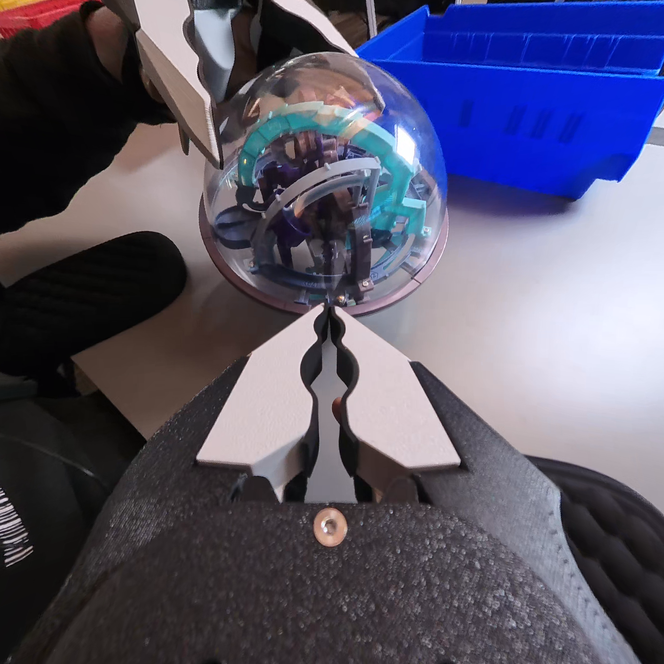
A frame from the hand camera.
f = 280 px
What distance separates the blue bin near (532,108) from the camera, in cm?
25.1 cm

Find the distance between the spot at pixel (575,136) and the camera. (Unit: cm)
25.1 cm

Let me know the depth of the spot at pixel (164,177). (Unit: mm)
415 mm

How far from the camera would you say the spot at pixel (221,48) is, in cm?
18.0 cm

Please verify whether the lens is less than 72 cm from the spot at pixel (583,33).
yep

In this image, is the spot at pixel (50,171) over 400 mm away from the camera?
nope

